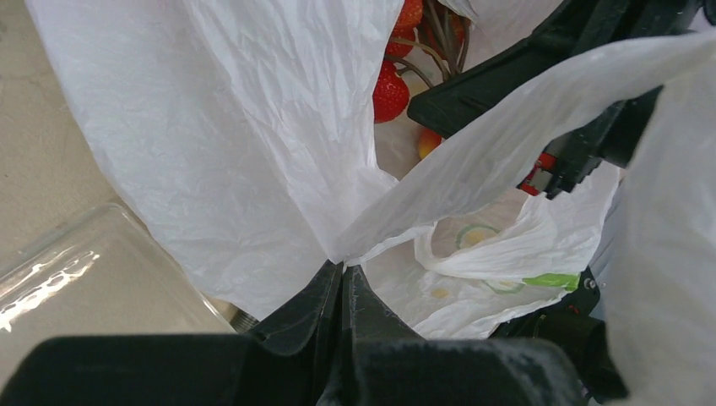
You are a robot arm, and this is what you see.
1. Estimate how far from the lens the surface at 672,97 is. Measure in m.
0.133 metres
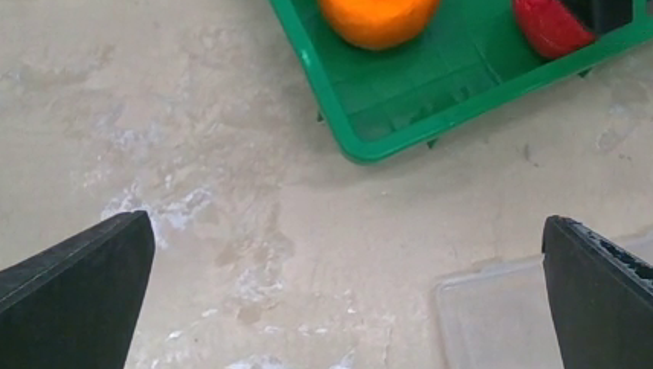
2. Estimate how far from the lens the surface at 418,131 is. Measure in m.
0.374 metres
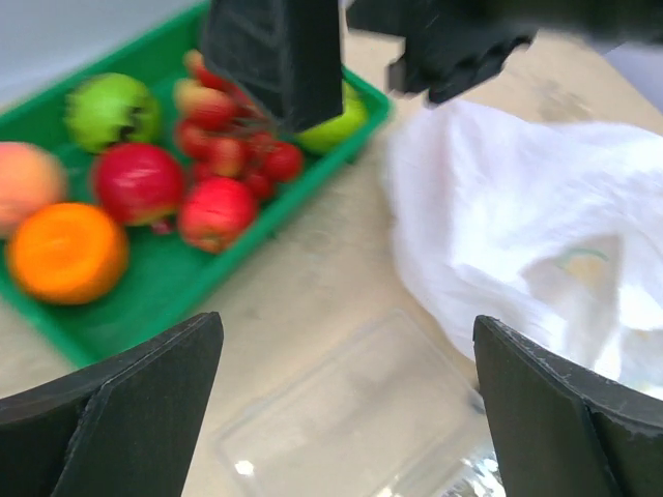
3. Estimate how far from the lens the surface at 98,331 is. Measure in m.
0.393 metres
